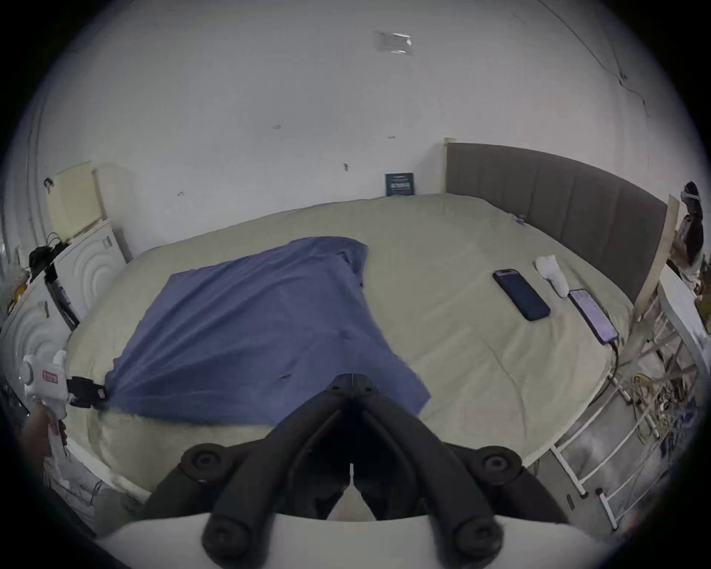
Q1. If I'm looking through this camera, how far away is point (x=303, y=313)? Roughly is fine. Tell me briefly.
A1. That's 36 centimetres.

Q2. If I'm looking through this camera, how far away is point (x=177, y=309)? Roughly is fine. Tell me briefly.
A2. That's 38 centimetres.

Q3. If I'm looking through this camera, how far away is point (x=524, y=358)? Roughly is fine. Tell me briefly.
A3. That's 24 centimetres.

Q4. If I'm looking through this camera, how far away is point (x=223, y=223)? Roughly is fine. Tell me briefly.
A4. That's 99 centimetres.

